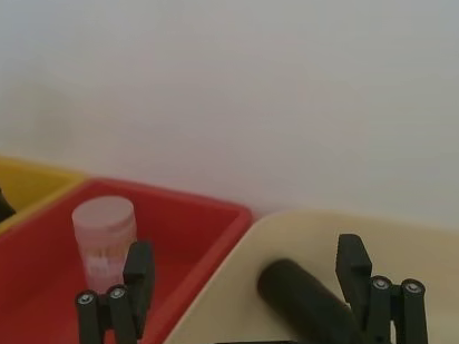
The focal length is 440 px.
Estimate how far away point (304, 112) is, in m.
0.344
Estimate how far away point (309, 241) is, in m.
0.364
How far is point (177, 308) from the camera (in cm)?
27.0
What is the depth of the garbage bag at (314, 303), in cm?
31.8
